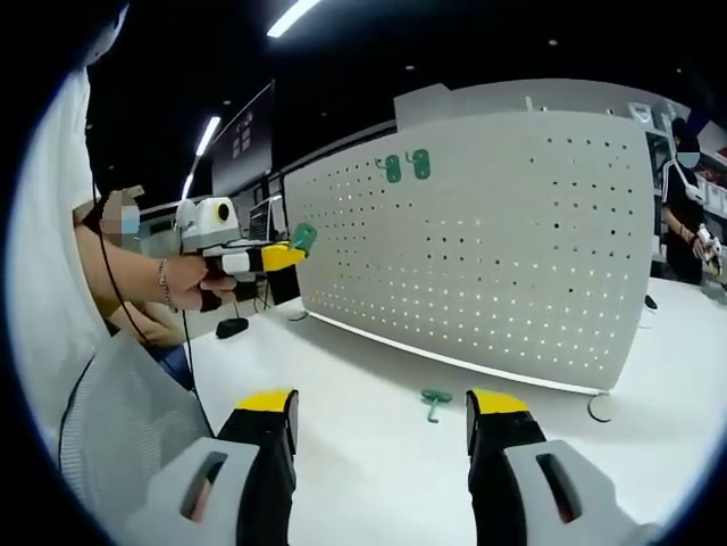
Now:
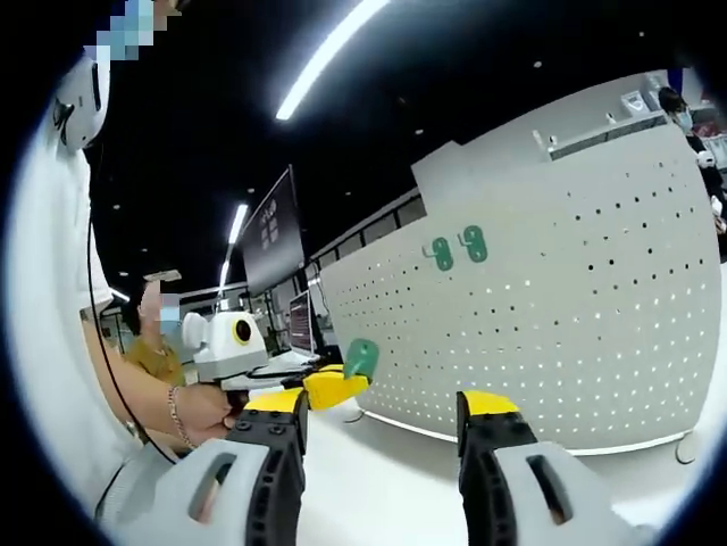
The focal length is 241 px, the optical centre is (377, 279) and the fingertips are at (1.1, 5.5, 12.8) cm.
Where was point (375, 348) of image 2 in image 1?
[315, 231]
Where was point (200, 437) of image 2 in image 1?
[181, 299]
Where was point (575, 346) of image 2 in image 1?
[511, 287]
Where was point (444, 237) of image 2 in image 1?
[397, 155]
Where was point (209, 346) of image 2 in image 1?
[196, 224]
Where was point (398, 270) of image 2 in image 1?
[353, 178]
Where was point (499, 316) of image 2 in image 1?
[441, 243]
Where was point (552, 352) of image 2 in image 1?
[490, 286]
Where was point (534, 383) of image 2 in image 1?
[471, 311]
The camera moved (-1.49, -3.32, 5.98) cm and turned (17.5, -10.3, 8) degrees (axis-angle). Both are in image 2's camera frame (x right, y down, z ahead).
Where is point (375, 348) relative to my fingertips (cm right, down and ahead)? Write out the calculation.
In image 1: (315, 231)
Lens distortion: too large to triangulate
Estimated depth ~ 18.3 cm
Right of the camera ~ -0.1 cm
Down from the camera ~ 5.4 cm
Offset = (right, down, depth) - fingertips = (-0.1, 5.4, 18.3) - (1.1, 5.5, 12.8) = (-1.2, -0.1, 5.5) cm
If I closed now, would that point be between the fingertips? no
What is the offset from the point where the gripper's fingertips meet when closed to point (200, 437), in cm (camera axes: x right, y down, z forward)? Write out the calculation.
In image 1: (181, 299)
Lens distortion: too large to triangulate
Estimated depth ~ 15.2 cm
Right of the camera ~ -17.8 cm
Down from the camera ~ 15.9 cm
Offset = (right, down, depth) - fingertips = (-17.8, 15.9, 15.2) - (1.1, 5.5, 12.8) = (-18.9, 10.4, 2.4) cm
If I closed now, would that point be between the fingertips? no
